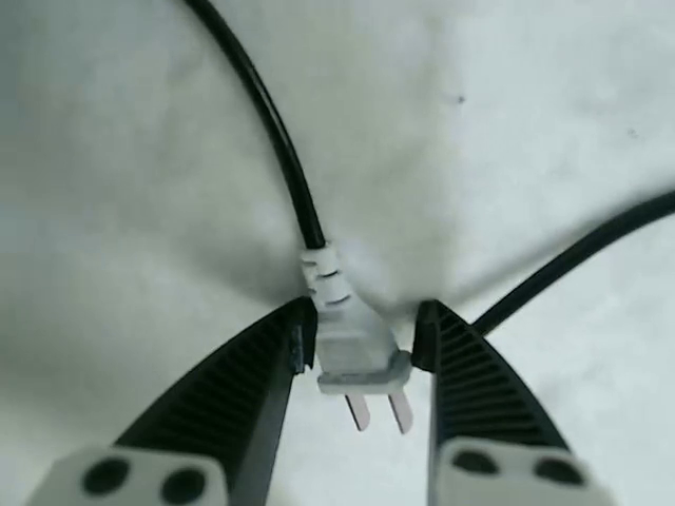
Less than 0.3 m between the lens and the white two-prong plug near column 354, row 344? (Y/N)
Y
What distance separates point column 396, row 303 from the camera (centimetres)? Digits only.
11.7
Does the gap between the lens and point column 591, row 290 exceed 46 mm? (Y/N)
Y
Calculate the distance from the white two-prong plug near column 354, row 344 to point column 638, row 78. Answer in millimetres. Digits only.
82
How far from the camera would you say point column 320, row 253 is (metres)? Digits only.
0.110
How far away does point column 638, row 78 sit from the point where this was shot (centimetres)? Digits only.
8.7
